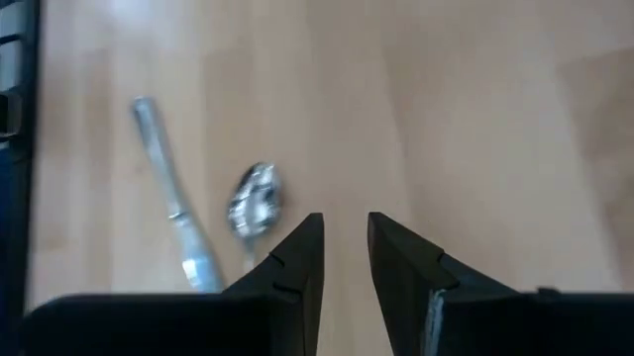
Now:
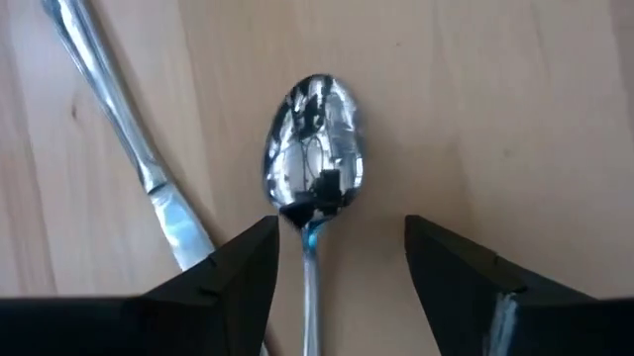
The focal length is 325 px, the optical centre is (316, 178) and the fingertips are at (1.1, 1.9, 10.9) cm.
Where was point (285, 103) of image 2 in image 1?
[246, 174]
